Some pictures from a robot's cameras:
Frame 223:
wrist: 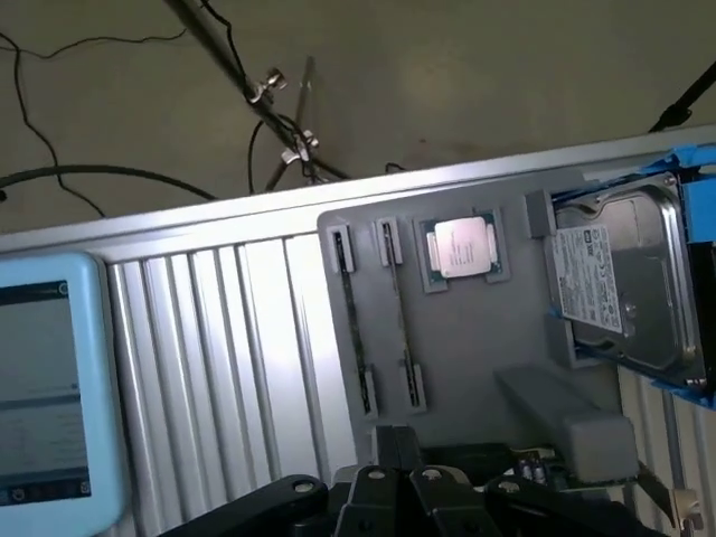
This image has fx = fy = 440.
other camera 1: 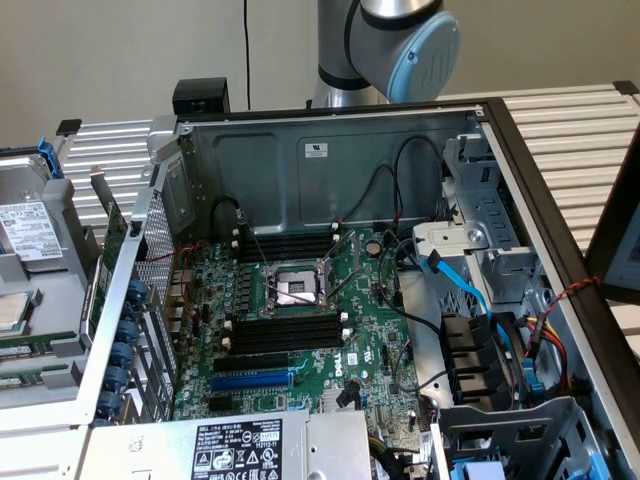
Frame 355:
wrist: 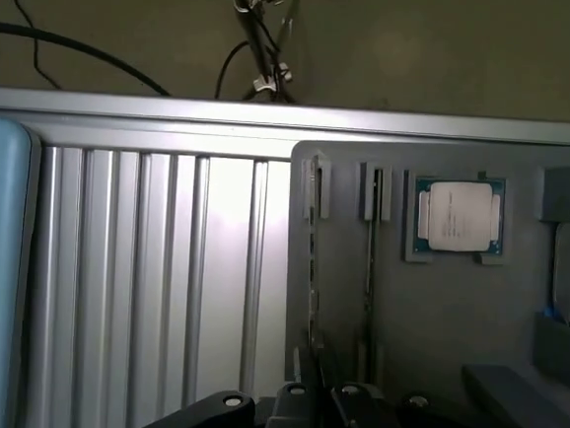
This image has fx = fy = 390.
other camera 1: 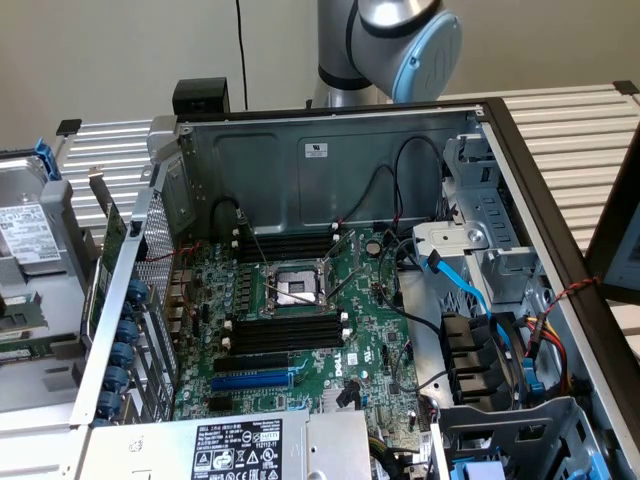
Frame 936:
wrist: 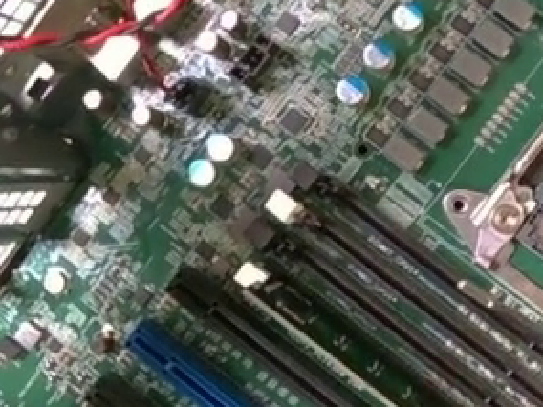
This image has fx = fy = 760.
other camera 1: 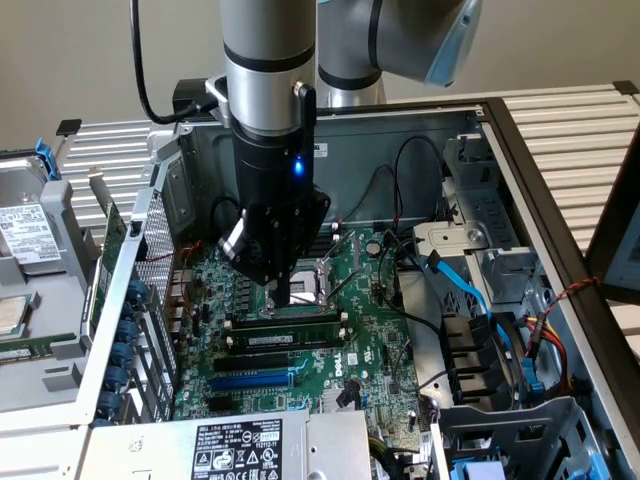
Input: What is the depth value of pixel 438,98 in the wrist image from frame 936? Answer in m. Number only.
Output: 0.210
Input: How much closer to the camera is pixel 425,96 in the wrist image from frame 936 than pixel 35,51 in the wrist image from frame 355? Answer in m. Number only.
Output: 0.908
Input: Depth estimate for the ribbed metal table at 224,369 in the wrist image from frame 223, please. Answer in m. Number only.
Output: 0.353
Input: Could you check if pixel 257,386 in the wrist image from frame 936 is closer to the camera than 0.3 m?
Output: yes
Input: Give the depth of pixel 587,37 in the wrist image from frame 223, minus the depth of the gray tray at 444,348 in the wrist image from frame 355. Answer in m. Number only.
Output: 0.924
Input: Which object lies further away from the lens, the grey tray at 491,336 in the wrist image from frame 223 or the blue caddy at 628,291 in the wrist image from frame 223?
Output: grey tray
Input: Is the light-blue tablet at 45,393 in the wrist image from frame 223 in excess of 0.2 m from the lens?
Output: yes
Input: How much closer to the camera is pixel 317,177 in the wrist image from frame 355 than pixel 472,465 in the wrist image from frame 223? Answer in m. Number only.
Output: 0.042
